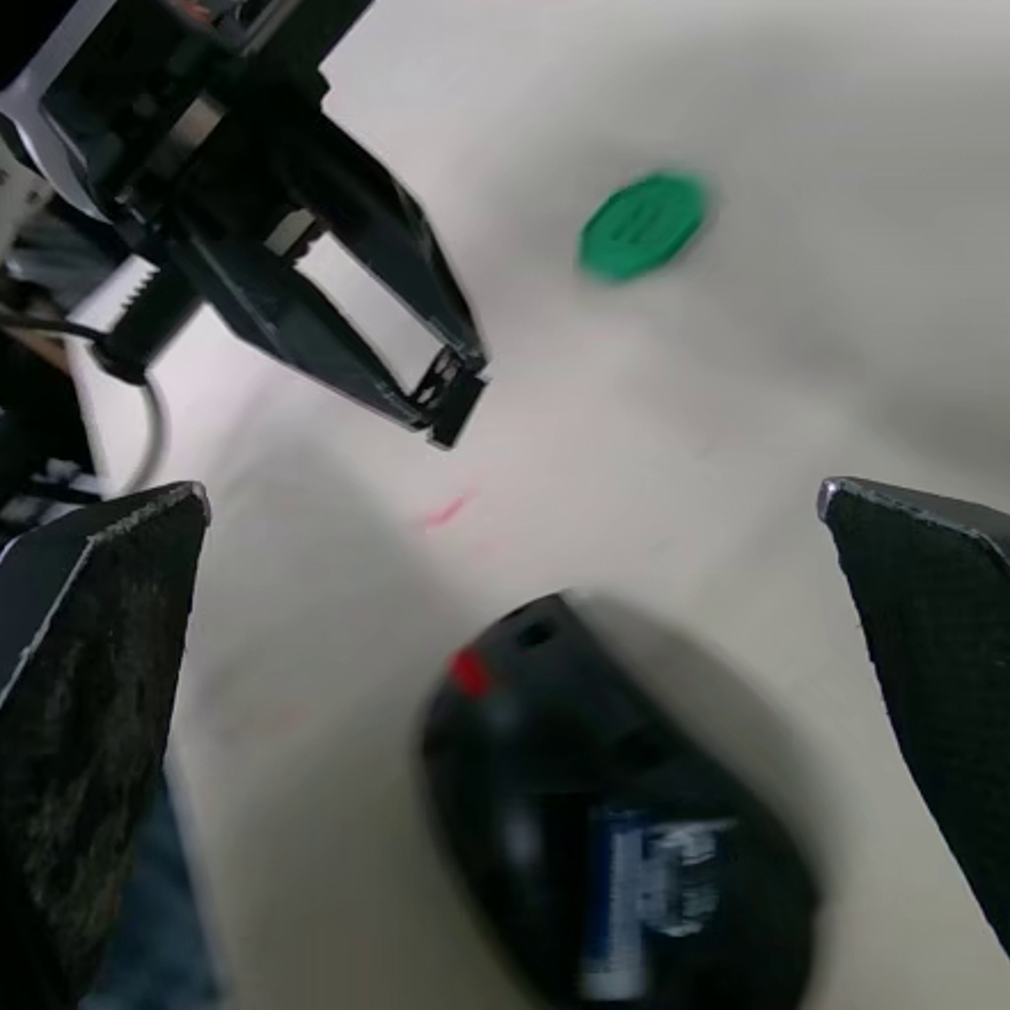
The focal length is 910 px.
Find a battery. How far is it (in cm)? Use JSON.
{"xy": [628, 894], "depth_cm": 16.6}
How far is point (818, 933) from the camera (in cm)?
16.5
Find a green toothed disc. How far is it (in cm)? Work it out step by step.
Location: (642, 225)
Opposite edges: (593, 275), (693, 175)
Span in the image = √((693 - 593)² + (275 - 175)²) = 141 px
True span ≈ 4.7 cm
Depth = focal length × true span / span in the image = 910 × 4.7 / 141 = 30.3 cm
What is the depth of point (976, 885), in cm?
7.5
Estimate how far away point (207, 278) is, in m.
0.181
